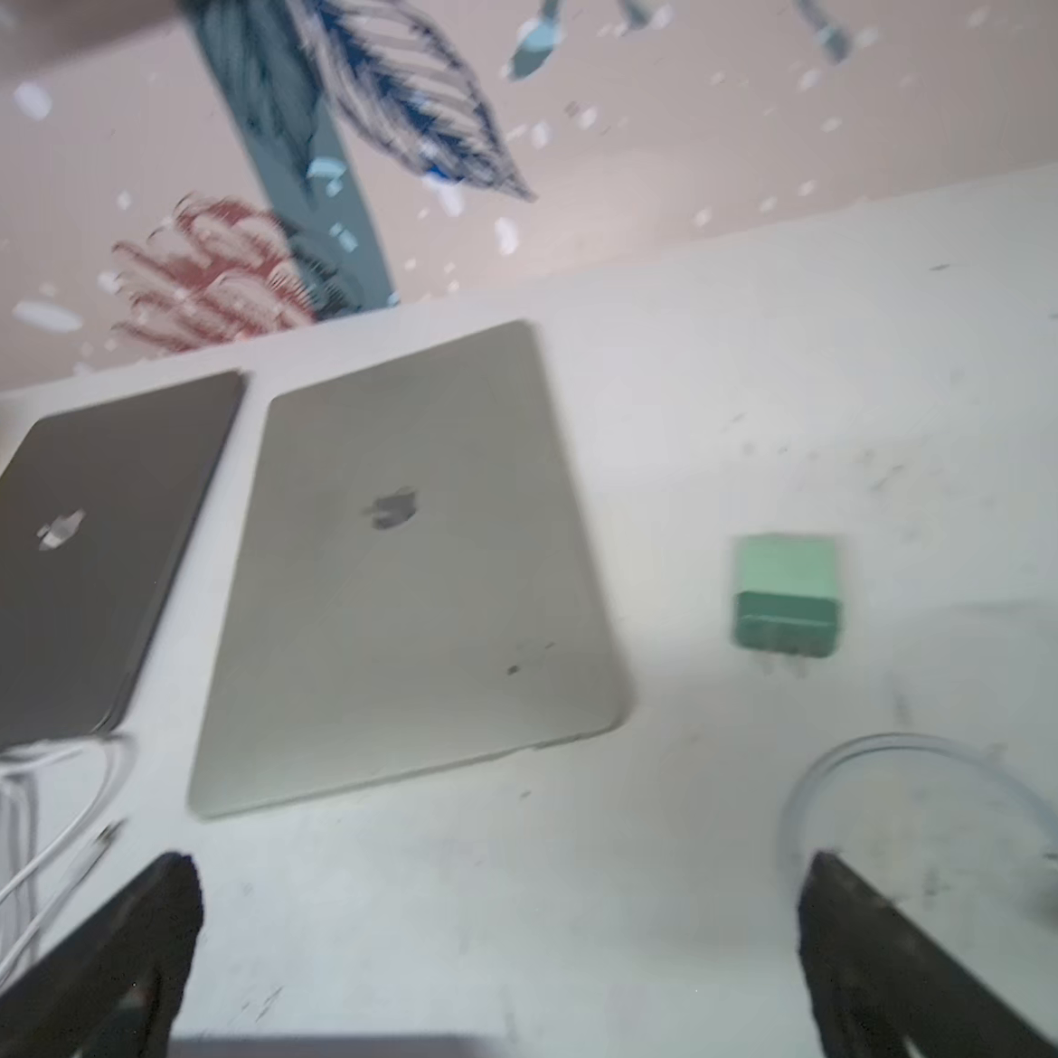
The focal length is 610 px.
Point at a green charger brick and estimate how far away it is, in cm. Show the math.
Position in the image: (783, 593)
Edge pixels: (787, 654), (789, 533)
Size in pixels = sqrt((789 - 787)**2 + (654 - 533)**2) = 121 px
Actual size ~ 5.2 cm
Depth = focal length * actual size / size in pixels = 610 * 5.2 / 121 = 26.2 cm
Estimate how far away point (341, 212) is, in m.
0.535
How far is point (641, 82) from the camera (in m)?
0.460
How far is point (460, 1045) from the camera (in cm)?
22.2
